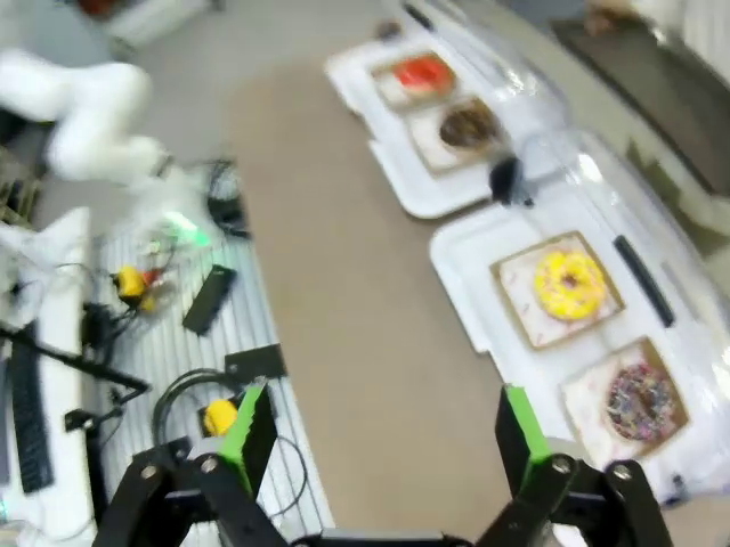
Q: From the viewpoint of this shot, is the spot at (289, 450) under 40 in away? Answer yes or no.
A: Yes.
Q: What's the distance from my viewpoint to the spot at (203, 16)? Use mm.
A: 2982 mm.
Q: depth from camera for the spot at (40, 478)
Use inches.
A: 24.1 in.
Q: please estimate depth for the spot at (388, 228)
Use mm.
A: 615 mm.
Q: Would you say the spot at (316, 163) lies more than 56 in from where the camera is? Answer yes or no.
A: No.
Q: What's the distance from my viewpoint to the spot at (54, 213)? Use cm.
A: 228.4 cm.
